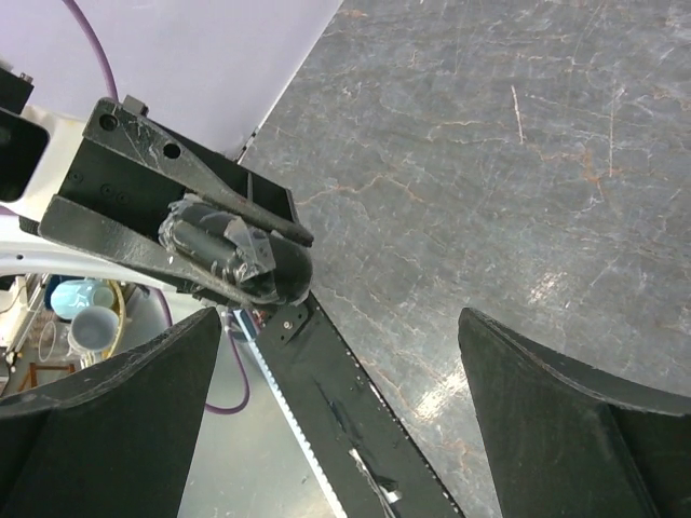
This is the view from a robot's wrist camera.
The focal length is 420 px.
In this photo, of the surface at (307, 82) and the surface at (515, 125), the more distant one is the surface at (307, 82).
Of the surface at (447, 496) and the surface at (666, 172), the more remote from the camera is the surface at (447, 496).
Out of the surface at (143, 316) and the surface at (280, 212), closest to the camera is the surface at (280, 212).
From where the picture was taken, the surface at (171, 29) is about 61.3 centimetres away.
